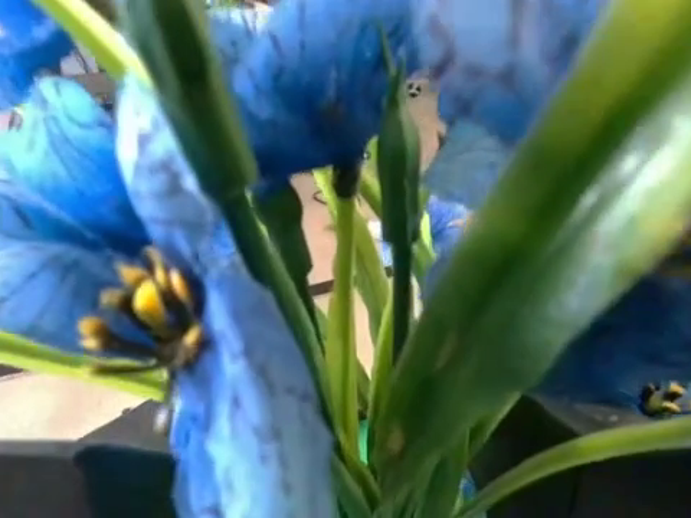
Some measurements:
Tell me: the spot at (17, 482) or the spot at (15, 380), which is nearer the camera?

spot at (17, 482)

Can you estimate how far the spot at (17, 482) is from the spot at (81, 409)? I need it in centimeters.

155

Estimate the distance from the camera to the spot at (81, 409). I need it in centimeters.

131

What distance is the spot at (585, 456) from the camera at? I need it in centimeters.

6

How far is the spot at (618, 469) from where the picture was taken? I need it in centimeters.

5

